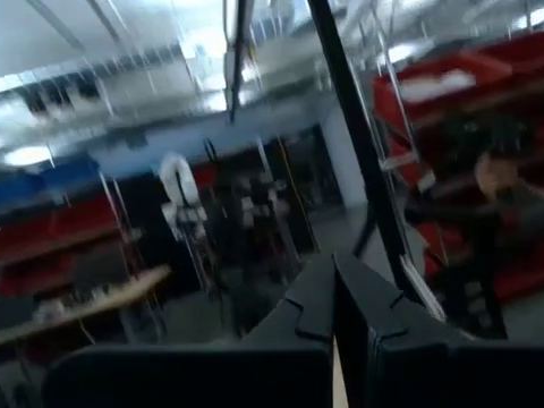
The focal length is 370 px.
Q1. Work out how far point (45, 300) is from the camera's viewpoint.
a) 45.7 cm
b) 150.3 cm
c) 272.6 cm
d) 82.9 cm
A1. c)

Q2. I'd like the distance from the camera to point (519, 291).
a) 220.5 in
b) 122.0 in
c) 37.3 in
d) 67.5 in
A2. d)

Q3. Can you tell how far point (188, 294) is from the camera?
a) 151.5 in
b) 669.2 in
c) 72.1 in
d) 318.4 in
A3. a)

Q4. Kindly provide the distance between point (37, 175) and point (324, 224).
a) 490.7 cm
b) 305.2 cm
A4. b)

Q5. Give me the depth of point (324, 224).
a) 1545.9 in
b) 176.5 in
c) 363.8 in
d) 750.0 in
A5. b)

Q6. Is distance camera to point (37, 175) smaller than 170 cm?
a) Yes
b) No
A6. b)

